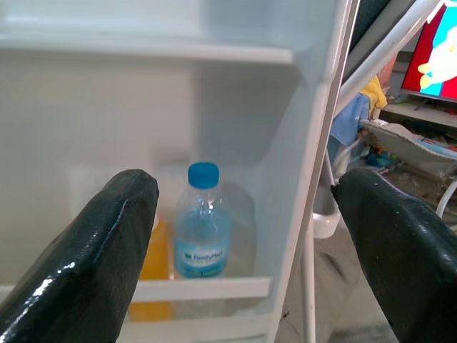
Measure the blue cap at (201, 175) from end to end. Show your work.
Actual size ≈ 2.8 cm
Edges: (188, 175), (218, 175)
Apparent size = 218 − 188 = 30 px
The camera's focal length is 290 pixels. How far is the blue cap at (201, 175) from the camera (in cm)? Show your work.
Distance from the camera = focal length × actual size ÷ apparent size = 290 × 2.8 ÷ 30 = 27.1 cm
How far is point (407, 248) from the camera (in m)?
0.066
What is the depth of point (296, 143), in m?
0.228
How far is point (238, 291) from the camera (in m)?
0.287
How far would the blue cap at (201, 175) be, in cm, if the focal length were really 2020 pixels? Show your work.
Distance from the camera = focal length × actual size ÷ apparent size = 2020 × 2.8 ÷ 30 = 188.5 cm
